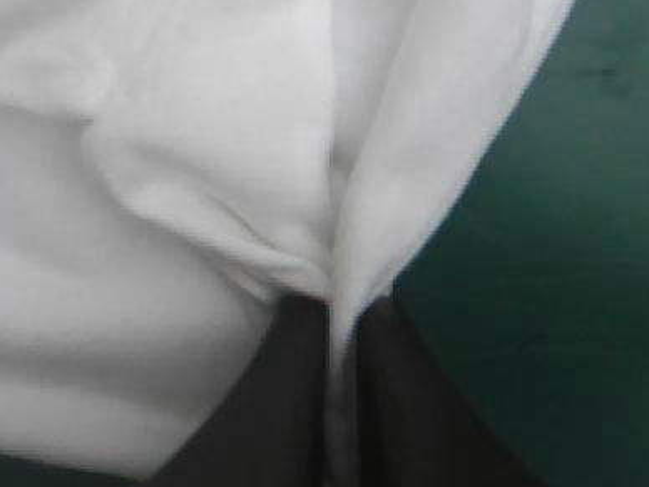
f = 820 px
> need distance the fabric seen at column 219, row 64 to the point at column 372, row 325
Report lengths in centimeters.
3.9
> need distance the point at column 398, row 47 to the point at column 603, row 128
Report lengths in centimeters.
2.7
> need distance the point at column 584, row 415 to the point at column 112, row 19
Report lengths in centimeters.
8.2
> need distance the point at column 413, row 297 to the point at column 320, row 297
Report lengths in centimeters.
1.3
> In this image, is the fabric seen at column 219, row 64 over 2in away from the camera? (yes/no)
yes
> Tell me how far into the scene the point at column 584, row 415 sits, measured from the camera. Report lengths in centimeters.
11.6
